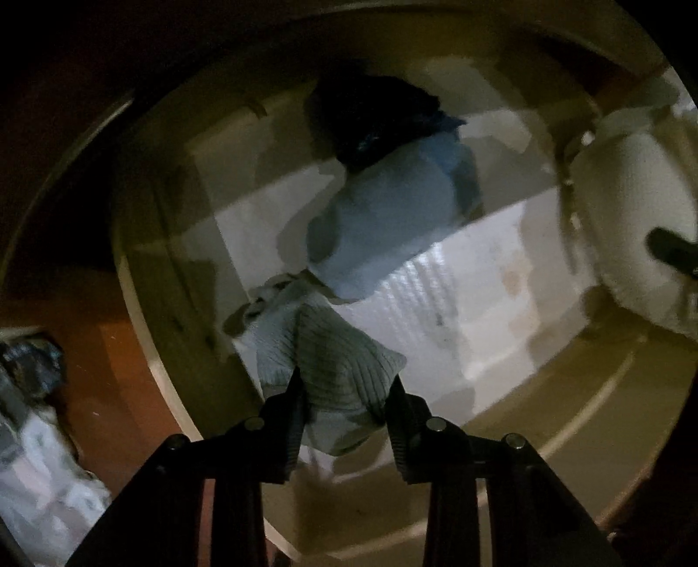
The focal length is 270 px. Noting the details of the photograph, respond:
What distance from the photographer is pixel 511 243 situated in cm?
17.0

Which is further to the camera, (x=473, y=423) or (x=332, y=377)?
(x=473, y=423)

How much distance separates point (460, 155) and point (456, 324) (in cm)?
10.8

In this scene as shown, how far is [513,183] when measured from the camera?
17.1cm

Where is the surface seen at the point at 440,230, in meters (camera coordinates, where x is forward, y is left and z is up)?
(0.133, -0.051, 0.038)

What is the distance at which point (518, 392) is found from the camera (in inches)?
6.48

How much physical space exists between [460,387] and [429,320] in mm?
55

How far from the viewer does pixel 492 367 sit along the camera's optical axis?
0.556 ft

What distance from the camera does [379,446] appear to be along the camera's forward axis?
16.7 cm

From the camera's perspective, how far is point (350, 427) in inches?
4.37

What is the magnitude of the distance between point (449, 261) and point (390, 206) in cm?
6.9

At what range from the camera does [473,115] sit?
17.0cm

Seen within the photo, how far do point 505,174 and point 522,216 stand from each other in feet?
0.122

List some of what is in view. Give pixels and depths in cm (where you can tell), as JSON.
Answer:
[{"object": "grey ribbed underwear", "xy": [332, 371], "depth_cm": 11.3}, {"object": "drawer", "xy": [545, 384]}]

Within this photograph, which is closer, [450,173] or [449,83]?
[450,173]

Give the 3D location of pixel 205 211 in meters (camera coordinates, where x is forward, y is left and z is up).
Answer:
(0.163, 0.098, 0.063)

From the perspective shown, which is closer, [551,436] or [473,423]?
[551,436]

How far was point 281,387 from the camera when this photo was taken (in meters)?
0.125
